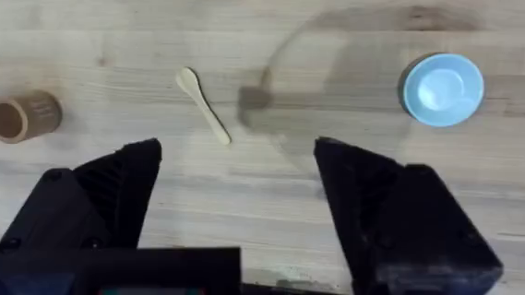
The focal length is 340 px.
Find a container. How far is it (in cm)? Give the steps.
Pixel: (24, 117)
Edge pixels: (19, 94), (29, 138)
Size in pixels = sqrt((29 - 19)**2 + (138 - 94)**2) = 45 px
Real size ~ 5.5 cm
Distance = focal length * real size / size in pixels = 340 * 5.5 / 45 = 41.6 cm
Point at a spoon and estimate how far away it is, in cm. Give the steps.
Pixel: (204, 106)
Edge pixels: (180, 70), (231, 138)
Size in pixels = sqrt((231 - 180)**2 + (138 - 70)**2) = 85 px
Real size ~ 10.5 cm
Distance = focal length * real size / size in pixels = 340 * 10.5 / 85 = 42.0 cm
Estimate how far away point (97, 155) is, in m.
0.46
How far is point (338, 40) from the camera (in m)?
0.39
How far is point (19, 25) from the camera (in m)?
0.44
